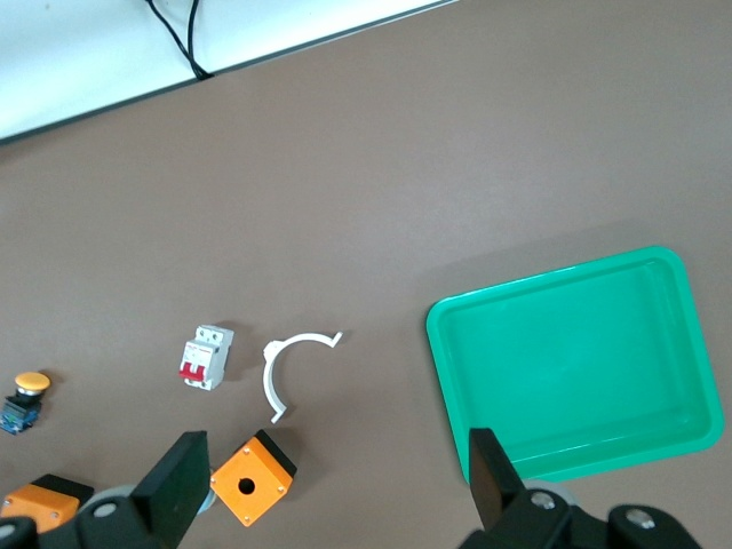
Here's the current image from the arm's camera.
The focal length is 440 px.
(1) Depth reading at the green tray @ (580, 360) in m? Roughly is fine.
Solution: Roughly 0.59 m
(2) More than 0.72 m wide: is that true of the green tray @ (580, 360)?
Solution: No
